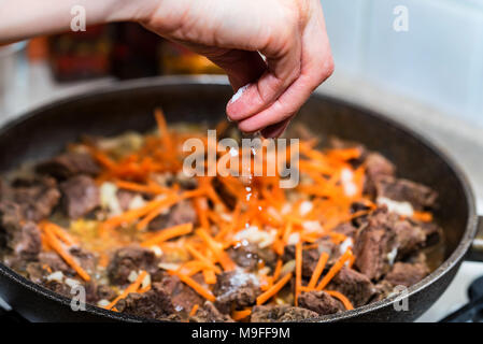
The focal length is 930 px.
The maximum extent of the shredded carrot at column 298, row 270 is roughly 1.4 inches.
Taking depth into account, the shredded carrot at column 298, row 270 and the browned meat at column 375, row 244 are 1.8 inches apart.
